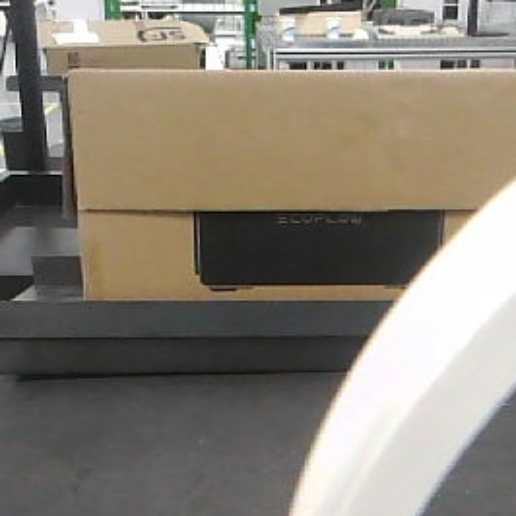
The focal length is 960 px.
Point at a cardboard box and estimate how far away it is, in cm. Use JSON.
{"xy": [321, 198], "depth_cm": 88.9}
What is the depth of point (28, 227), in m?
1.508
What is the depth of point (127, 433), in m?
0.852
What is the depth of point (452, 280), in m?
0.084
